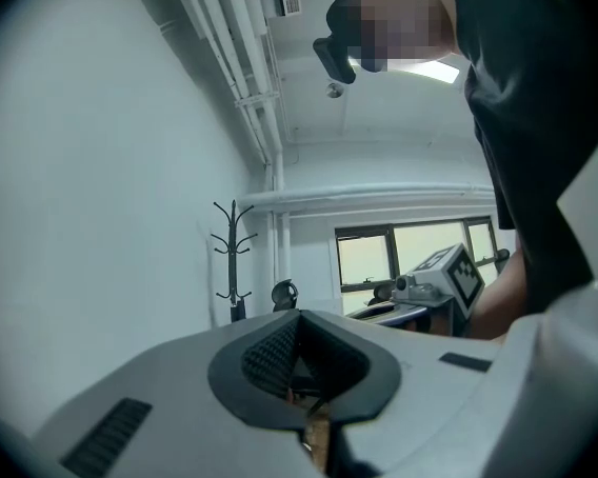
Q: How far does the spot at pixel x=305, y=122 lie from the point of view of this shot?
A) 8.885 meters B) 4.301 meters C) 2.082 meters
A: C) 2.082 meters
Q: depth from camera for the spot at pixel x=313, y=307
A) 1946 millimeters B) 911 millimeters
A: A) 1946 millimeters
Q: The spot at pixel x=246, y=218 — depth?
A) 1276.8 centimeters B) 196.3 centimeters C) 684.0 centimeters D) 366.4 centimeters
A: B) 196.3 centimeters
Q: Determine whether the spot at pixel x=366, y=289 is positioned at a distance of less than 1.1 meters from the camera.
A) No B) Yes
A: A) No
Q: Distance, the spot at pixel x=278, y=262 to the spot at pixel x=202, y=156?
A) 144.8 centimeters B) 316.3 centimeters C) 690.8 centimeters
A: A) 144.8 centimeters
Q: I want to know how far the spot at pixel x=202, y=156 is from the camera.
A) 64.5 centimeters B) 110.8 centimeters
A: B) 110.8 centimeters
